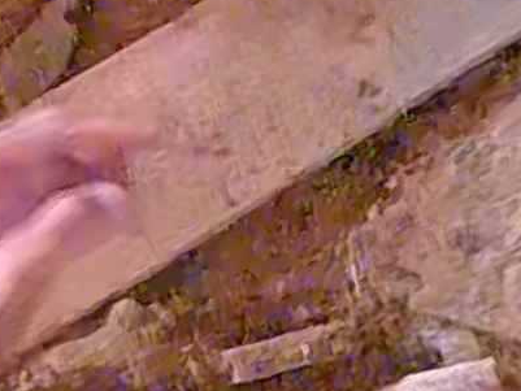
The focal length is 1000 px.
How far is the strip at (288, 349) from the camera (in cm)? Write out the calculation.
Opposite edges: (221, 364), (341, 330)
Actual size ~ 6.6 cm
Size in pixels = sqrt((341 - 221)**2 + (364 - 330)**2) = 125 px
Distance from the camera = focal length * actual size / size in pixels = 1000 * 6.6 / 125 = 52.8 cm
